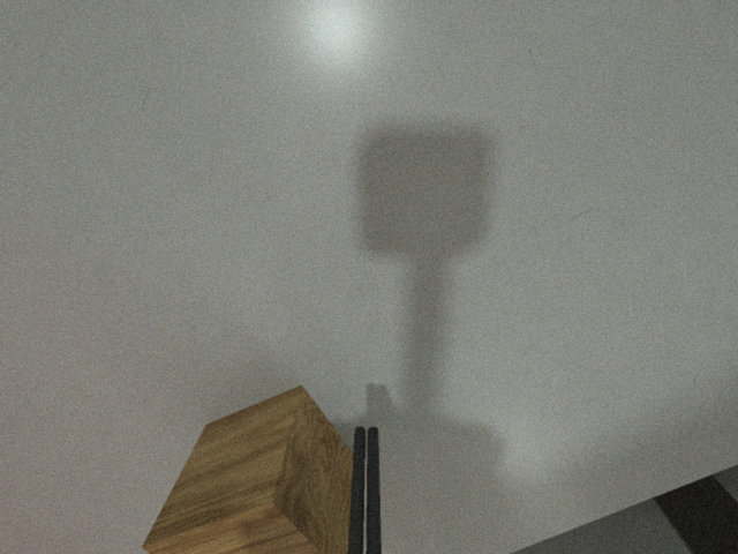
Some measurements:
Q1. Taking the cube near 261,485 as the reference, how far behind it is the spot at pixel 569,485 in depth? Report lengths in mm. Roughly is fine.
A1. 72 millimetres

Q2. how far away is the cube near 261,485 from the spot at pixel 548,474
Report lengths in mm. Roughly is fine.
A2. 158 millimetres

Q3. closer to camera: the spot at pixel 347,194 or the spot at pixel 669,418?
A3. The spot at pixel 347,194

